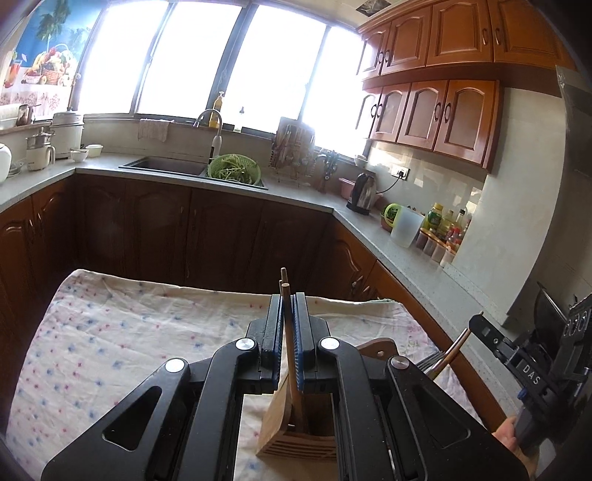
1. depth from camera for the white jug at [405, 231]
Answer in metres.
0.918m.
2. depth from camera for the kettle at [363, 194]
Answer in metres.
1.244m.
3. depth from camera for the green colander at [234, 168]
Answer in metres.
1.251m.
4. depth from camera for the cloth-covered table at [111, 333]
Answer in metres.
0.262m.
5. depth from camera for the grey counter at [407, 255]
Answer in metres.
0.818m.
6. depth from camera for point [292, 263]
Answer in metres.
1.290m.
